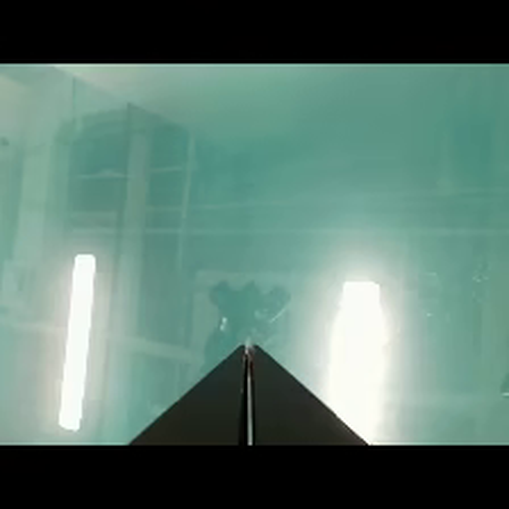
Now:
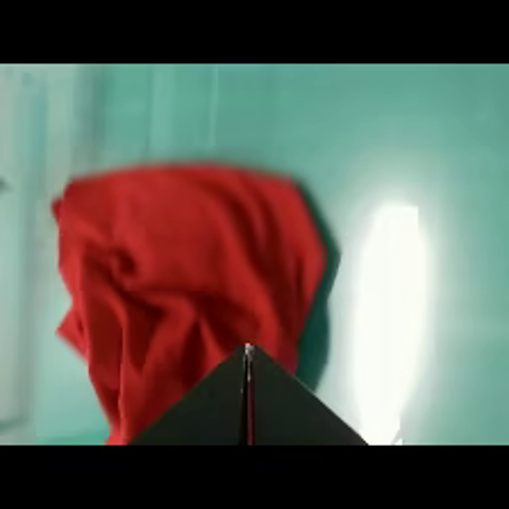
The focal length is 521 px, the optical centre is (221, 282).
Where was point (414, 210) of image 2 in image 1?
[377, 305]
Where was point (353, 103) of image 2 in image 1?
[325, 213]
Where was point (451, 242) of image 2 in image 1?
[408, 334]
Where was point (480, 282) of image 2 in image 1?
[433, 370]
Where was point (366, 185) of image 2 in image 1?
[336, 282]
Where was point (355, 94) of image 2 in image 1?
[326, 206]
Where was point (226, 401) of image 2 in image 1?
on the gripper
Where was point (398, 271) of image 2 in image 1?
[364, 358]
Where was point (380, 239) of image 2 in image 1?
[349, 329]
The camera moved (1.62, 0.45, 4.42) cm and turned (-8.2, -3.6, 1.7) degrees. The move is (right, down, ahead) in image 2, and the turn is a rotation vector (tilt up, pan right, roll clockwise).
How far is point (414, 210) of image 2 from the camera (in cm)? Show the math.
In image 1: (377, 305)
Lens distortion: small
Without the rotation = (377, 305) rotated by (8.2, 3.6, -1.7) degrees = (414, 225)
Parallax in y = 225 - 210 = 15 px
Pixels from centre = 225 - 282 = -57 px
Depth = (focal length * move down - pixels from centre * move ahead) / parallax = (521 * 0.45 - (-57) * 4.42) / 15 = (234.45 - (-251.94)) / 15 = 486.39 / 15 = 32.4 cm
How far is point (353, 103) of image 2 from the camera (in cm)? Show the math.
In image 1: (325, 213)
Lens distortion: small
Without the rotation = (325, 213) rotated by (8.2, 3.6, -1.7) degrees = (360, 130)
Parallax in y = 130 - 103 = 27 px
Pixels from centre = 130 - 282 = -152 px
Depth = (focal length * move down - pixels from centre * move ahead) / parallax = (521 * 0.45 - (-152) * 4.42) / 27 = (234.45 - (-671.84)) / 27 = 906.29 / 27 = 33.6 cm
